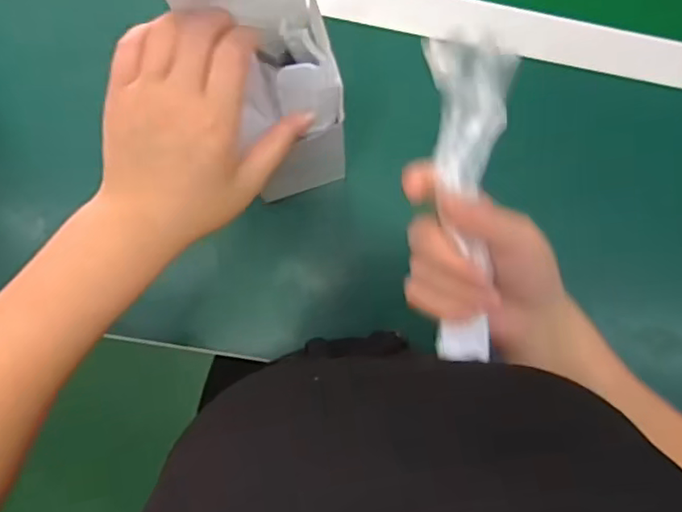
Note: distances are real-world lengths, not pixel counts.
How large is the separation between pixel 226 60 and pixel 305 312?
0.257 m

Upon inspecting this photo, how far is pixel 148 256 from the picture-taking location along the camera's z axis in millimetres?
321

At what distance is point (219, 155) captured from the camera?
315mm

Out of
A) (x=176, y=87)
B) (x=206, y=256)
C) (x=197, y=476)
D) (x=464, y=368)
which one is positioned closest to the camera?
(x=197, y=476)

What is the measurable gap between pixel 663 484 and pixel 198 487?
17.5 centimetres

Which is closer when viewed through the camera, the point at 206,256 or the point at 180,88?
the point at 180,88

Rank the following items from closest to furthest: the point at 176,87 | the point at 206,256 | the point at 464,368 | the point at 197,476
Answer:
the point at 197,476 → the point at 464,368 → the point at 176,87 → the point at 206,256

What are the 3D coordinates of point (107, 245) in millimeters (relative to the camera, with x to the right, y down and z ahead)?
(-111, -5, 311)

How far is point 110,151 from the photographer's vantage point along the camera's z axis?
32.3 cm

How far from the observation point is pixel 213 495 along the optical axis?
0.209 meters

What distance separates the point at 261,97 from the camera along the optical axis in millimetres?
376

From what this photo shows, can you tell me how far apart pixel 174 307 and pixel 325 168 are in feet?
0.548

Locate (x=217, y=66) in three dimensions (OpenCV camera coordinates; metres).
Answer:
(-0.058, -0.090, 0.307)

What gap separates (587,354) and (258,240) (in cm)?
28.5

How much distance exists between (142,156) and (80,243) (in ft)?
0.169

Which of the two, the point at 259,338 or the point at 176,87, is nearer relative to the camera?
the point at 176,87

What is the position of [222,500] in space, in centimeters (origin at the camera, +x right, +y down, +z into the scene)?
(-3.9, 8.1, 20.7)

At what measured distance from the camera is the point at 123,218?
1.031 ft

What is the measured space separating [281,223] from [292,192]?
0.028 m

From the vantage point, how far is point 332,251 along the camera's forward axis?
52.2 centimetres

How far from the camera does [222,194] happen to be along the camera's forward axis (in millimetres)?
326

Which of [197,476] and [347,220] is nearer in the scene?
[197,476]

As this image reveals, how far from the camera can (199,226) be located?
328mm
